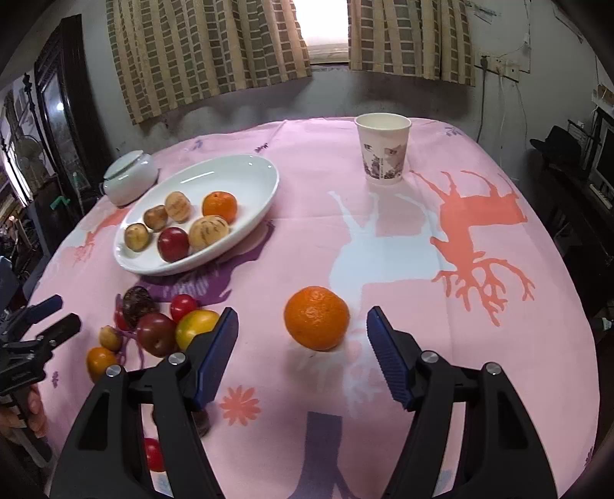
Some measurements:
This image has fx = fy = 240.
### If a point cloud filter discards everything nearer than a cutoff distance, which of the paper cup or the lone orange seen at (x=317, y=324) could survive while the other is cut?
the paper cup

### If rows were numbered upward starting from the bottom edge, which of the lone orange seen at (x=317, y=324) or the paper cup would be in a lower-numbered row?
the lone orange

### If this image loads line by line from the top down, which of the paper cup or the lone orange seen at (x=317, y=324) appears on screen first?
the paper cup

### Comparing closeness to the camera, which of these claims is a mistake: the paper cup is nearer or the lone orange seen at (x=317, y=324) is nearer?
the paper cup is nearer

